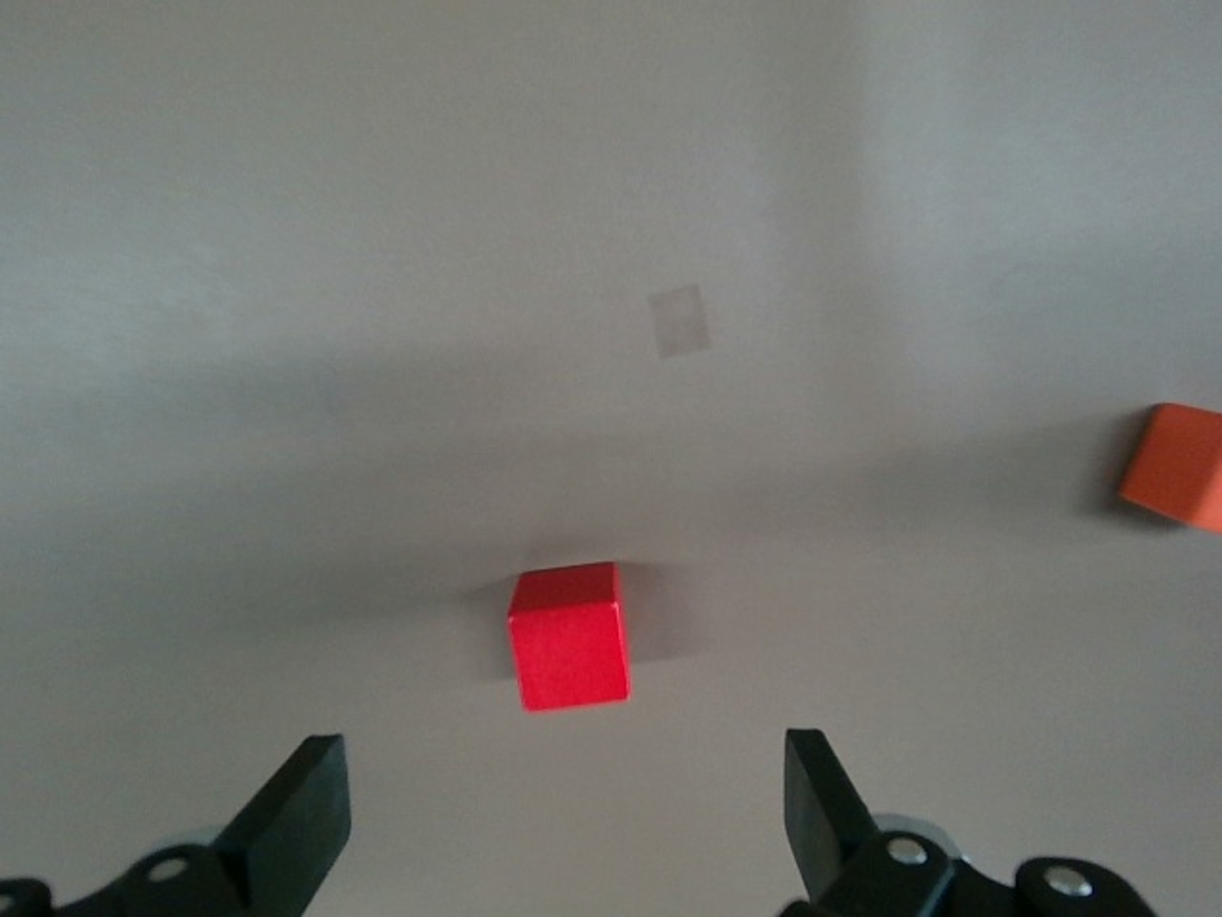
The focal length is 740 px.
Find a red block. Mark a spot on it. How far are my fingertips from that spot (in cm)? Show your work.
Where the fingertips would meet: pixel (570, 746), depth ≈ 16.4 cm
Red block: pixel (568, 637), depth ≈ 32.3 cm
Forward = object depth - fingertip depth = 32.3 - 16.4 = 15.9 cm
Right of the fingertips ≈ -1.1 cm
Down from the fingertips ≈ 1.2 cm
Distance = √(forward² + right² + down²) = √(15.9² + (-1.1)² + 1.2²) = 16.0 cm
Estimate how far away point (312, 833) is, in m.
0.132
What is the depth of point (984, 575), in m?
0.371
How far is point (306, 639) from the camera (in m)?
0.371
